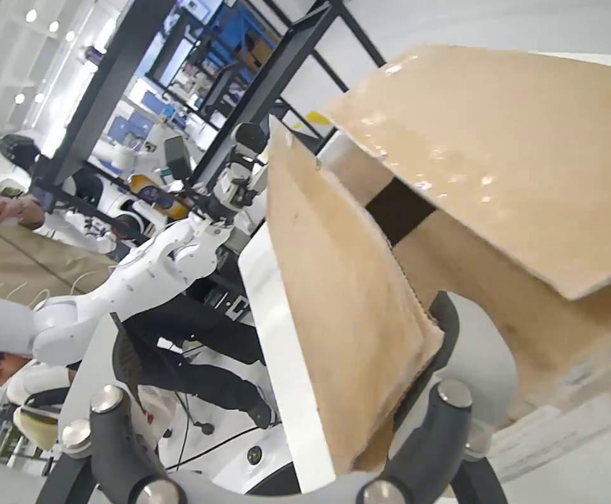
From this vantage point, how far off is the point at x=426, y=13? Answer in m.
The camera is separated from the point at x=426, y=13 by 2.122m.
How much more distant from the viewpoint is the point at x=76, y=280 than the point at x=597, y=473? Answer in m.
Relative to the point at x=597, y=473, the point at x=76, y=280 is further back by 0.618m.
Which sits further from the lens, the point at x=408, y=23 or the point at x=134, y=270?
Between the point at x=408, y=23 and the point at x=134, y=270, the one that lies farther from the camera is the point at x=408, y=23.
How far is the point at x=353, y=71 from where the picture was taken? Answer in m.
The point at x=353, y=71 is at a depth of 2.437m.
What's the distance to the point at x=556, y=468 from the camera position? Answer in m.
The camera's distance to the point at x=556, y=468 comes out to 0.217m.
